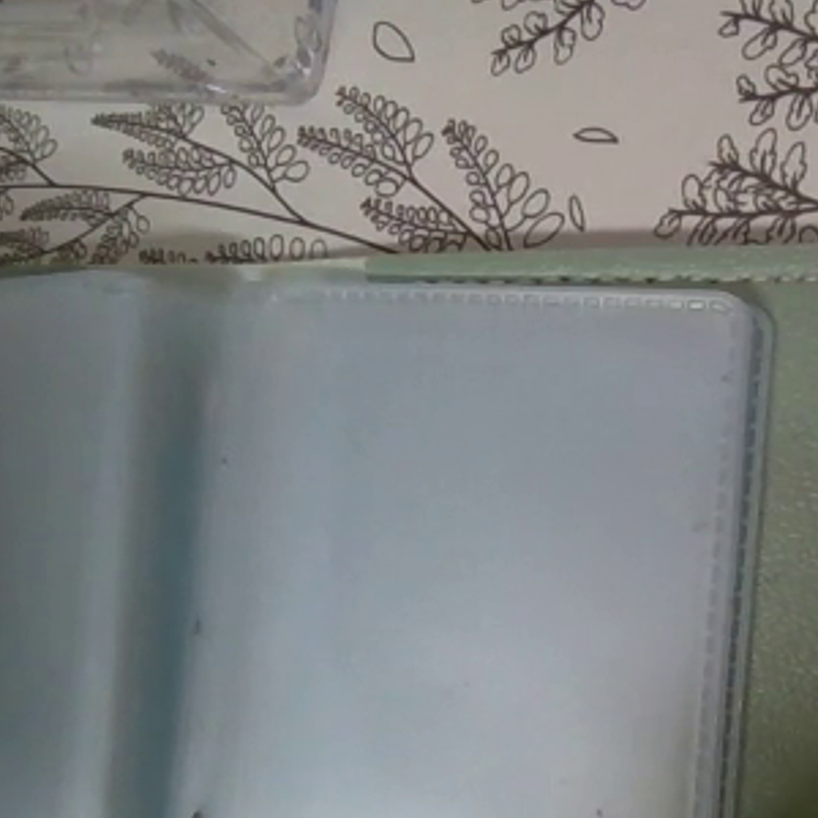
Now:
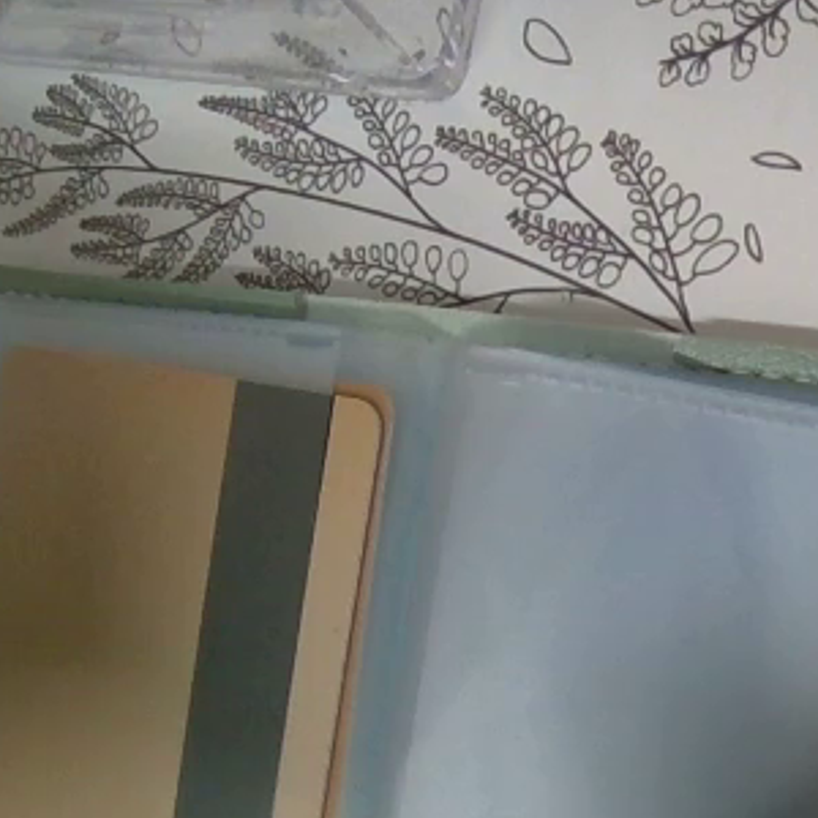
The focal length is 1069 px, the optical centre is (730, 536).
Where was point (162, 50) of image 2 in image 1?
[58, 74]
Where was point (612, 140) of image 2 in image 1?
[451, 128]
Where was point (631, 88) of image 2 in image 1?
[466, 79]
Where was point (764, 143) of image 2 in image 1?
[584, 120]
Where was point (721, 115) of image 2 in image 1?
[546, 97]
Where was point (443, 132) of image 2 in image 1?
[303, 132]
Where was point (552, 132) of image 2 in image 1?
[398, 124]
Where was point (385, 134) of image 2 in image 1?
[254, 138]
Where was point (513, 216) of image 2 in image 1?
[366, 205]
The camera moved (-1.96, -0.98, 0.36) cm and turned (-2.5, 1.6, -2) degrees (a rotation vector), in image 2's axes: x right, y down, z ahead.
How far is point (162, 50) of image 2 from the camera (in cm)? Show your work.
In image 1: (58, 74)
Lens distortion: too large to triangulate
Depth by eye ≈ 12.6 cm
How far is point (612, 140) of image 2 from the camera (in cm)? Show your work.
In image 1: (451, 128)
Lens distortion: small
Without the rotation = (451, 128) rotated by (2.5, -1.6, 2) degrees = (429, 60)
Disparity in x = 429 - 612 = -183 px
Pixels from centre = 429 - 730 = -301 px
Depth = (focal length * move right - pixels from centre * move ahead) / disparity = (1069 * (-1.96) - (-301) * 0.36) / (-183) = (-2095.24 - (-108.36)) / (-183) = -1986.88 / (-183) = 10.9 cm
